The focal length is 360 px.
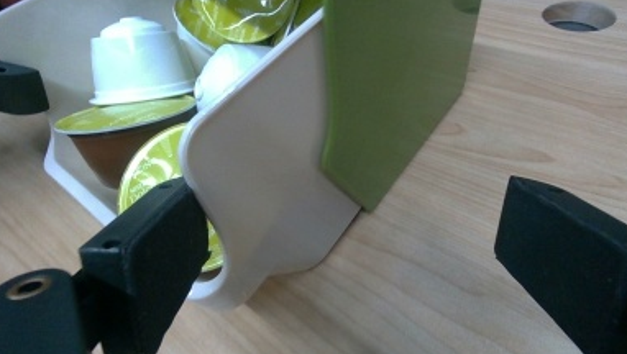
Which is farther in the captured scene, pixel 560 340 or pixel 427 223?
pixel 427 223

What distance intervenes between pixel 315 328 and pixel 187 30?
0.514 ft

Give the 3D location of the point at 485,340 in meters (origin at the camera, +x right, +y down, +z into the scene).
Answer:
(0.070, 0.066, 0.143)

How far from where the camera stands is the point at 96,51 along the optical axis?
0.164m

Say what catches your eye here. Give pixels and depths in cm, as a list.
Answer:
- sleeve (396, 72): 14.5 cm

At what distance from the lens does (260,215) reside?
0.102m

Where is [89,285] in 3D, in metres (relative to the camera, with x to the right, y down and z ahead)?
(-0.039, 0.019, 0.062)

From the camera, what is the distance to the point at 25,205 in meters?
0.237

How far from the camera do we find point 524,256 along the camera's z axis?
8.4cm

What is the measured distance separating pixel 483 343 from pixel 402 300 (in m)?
0.035

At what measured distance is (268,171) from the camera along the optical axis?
0.317 ft

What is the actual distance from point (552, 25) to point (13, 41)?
0.368 metres

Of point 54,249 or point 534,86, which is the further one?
point 534,86

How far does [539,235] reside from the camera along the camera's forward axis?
7.9cm

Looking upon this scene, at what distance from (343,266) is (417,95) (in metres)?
0.091

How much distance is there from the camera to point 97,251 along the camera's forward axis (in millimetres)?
60

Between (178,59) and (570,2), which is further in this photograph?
(570,2)

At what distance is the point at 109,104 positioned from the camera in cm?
16.4
